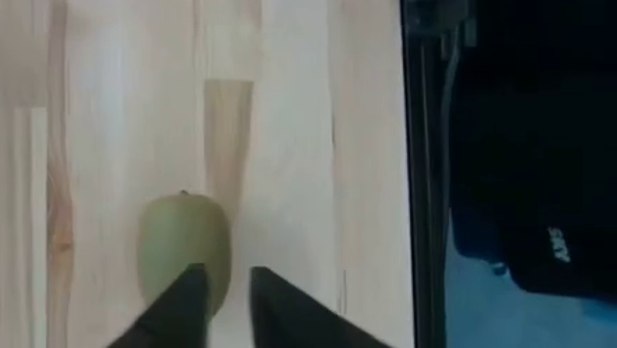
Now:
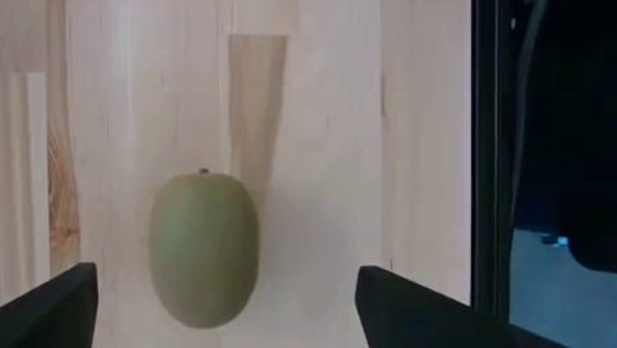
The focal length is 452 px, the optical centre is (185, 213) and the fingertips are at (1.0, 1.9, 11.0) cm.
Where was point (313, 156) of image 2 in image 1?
[275, 180]
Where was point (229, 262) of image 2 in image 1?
[206, 268]
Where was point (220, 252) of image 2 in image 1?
[198, 259]
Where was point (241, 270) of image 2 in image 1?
[216, 277]
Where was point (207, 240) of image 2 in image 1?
[187, 249]
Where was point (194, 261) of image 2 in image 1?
[177, 267]
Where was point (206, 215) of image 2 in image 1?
[186, 228]
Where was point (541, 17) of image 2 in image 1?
[455, 71]
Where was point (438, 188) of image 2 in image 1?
[381, 210]
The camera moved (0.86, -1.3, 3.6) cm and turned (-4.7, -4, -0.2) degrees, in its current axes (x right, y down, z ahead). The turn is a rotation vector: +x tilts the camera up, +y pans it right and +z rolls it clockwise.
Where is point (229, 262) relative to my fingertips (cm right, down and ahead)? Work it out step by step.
Same point in image 1: (206, 268)
Lens distortion: small
Without the rotation = (206, 268) rotated by (4.7, 4, 0.2) degrees = (237, 231)
Disparity in y = 231 − 262 = -31 px
Pixels from centre = 231 − 213 = 18 px
Depth = (focal length × move down − pixels from centre × move ahead) ÷ disparity = (452 × (-1.3) − 18 × 3.6) ÷ (-31) = (-587.6 − 64.8) ÷ (-31) = -652.4 ÷ (-31) = 21.0 cm
Right of the camera = (x − centre x) × depth ÷ focal length = (229 − 185) × 21.0 ÷ 452 = 2.0 cm
Down from the camera = (y − centre y) × depth ÷ focal length = (262 − 213) × 21.0 ÷ 452 = 2.3 cm
From the fingertips = (right, down, depth) − fingertips = (2.0, 2.3, 21.0) − (1.0, 1.9, 11.0) = (1.0, 0.4, 10.0) cm
Would closing now pinch that exact spot? no
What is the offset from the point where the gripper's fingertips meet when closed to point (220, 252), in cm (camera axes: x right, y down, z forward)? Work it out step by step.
Same point in image 1: (198, 259)
Lens distortion: small
Without the rotation = (198, 259) rotated by (4.7, 4, 0.2) degrees = (229, 222)
Disparity in y = 222 − 252 = -30 px
Pixels from centre = 222 − 213 = 9 px
Depth = (focal length × move down − pixels from centre × move ahead) ÷ disparity = (452 × (-1.3) − 9 × 3.6) ÷ (-30) = (-587.6 − 32.4) ÷ (-30) = -620 ÷ (-30) = 20.7 cm
Right of the camera = (x − centre x) × depth ÷ focal length = (220 − 185) × 20.7 ÷ 452 = 1.6 cm
Down from the camera = (y − centre y) × depth ÷ focal length = (252 − 213) × 20.7 ÷ 452 = 1.8 cm
From the fingertips = (right, down, depth) − fingertips = (1.6, 1.8, 20.7) − (1.0, 1.9, 11.0) = (0.6, -0.1, 9.7) cm
Would closing now pinch that exact spot? no
